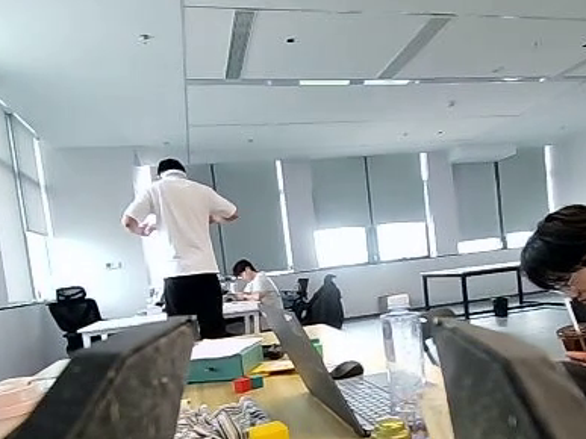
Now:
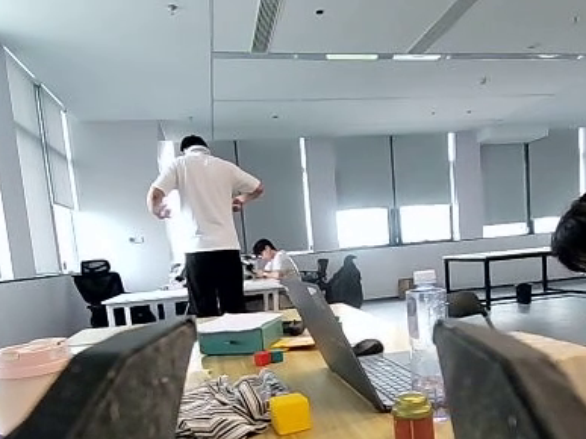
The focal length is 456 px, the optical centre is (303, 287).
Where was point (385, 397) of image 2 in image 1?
[365, 421]
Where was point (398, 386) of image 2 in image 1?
[378, 409]
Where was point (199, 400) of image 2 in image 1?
[177, 433]
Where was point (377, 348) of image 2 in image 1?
[358, 370]
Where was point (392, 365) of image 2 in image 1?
[372, 387]
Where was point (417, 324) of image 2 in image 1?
[393, 347]
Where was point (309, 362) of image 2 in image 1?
[290, 387]
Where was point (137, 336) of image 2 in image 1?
on the gripper
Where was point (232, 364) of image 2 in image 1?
[211, 392]
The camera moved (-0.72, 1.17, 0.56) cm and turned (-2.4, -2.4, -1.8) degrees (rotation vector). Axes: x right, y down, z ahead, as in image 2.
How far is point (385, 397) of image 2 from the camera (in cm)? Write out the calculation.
In image 1: (365, 421)
Lens distortion: small
With the camera's turn undone = (365, 421) rotated by (2.4, 2.4, 1.8) degrees = (380, 403)
Disparity in y = 403 - 397 = 6 px, too small to triangulate
Depth by eye ≈ 75.7 cm
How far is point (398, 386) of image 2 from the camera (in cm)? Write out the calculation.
In image 1: (378, 409)
Lens distortion: small
With the camera's turn undone = (378, 409) rotated by (2.4, 2.4, 1.8) degrees = (393, 392)
Disparity in y = 392 - 386 = 6 px, too small to triangulate
Depth by eye ≈ 81.3 cm
